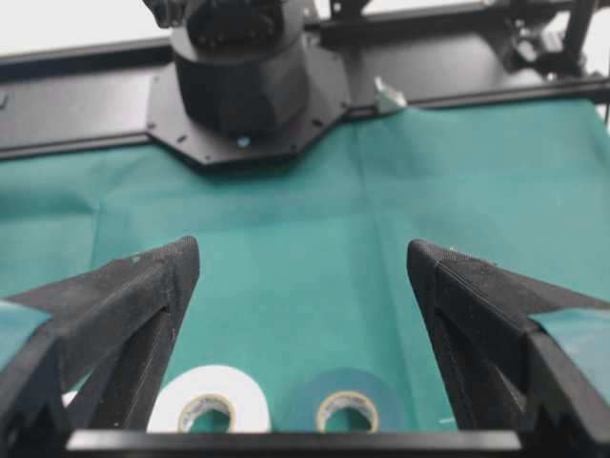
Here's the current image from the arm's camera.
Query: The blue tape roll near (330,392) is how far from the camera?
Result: 391 mm
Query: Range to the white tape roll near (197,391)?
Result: 398 mm
